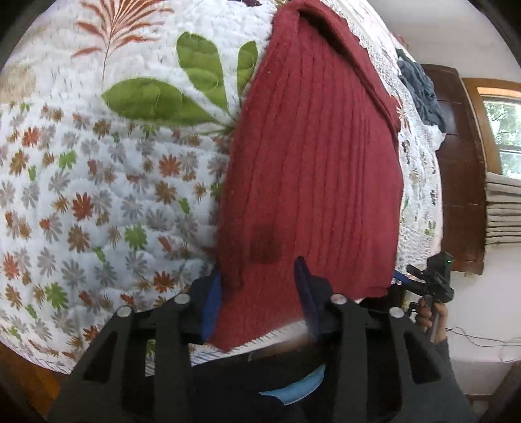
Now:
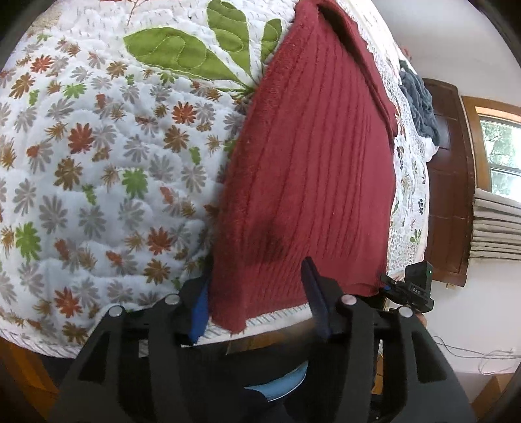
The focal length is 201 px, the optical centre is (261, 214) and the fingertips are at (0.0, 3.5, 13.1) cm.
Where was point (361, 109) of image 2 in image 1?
[357, 113]
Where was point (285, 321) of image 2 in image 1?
[290, 332]
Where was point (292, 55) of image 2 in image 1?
[271, 78]
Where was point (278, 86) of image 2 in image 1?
[260, 115]
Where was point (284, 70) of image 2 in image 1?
[265, 96]
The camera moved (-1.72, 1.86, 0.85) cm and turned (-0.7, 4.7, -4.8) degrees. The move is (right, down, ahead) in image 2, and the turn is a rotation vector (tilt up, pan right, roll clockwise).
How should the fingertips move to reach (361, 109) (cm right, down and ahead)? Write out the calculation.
Same point in image 1: (357, 113)
Lens distortion: too large to triangulate
Depth ≈ 23.5 cm
Right of the camera ≈ 14.4 cm
Down from the camera ≈ -15.1 cm
From the fingertips = (right, down, depth) - fingertips = (14.4, -15.1, 23.5) - (0.0, 3.5, 13.1) = (14.4, -18.6, 10.4) cm
Would the fingertips close on that exact spot? no
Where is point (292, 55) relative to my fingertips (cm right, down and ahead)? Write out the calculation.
Same point in image 1: (271, 78)
Lens distortion: too large to triangulate
Depth ≈ 11.4 cm
Right of the camera ≈ 2.3 cm
Down from the camera ≈ -11.9 cm
From the fingertips = (right, down, depth) - fingertips = (2.3, -11.9, 11.4) - (0.0, 3.5, 13.1) = (2.3, -15.4, -1.7) cm
Would the fingertips close on that exact spot? no
